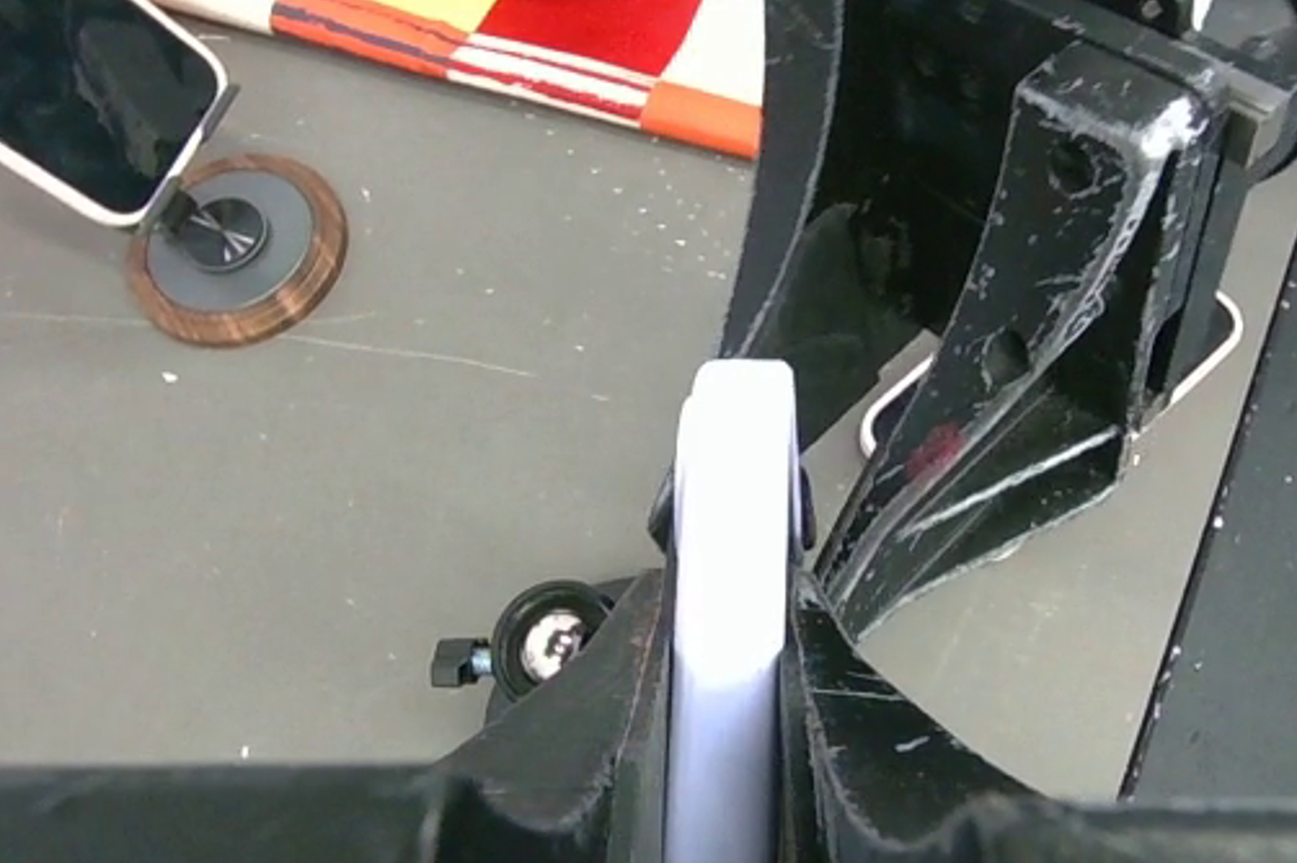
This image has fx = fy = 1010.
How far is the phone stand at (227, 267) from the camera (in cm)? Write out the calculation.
Physical size ≈ 9.1 cm
Edge pixels: (175, 334), (308, 168)
Size in the image = √((308 - 175)² + (334 - 168)²) = 213 px
Distance from the camera = focal length × physical size / size in the image = 1010 × 9.1 / 213 = 43.2 cm
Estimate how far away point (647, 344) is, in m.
0.413
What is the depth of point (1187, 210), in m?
0.142
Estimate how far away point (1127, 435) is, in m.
0.187
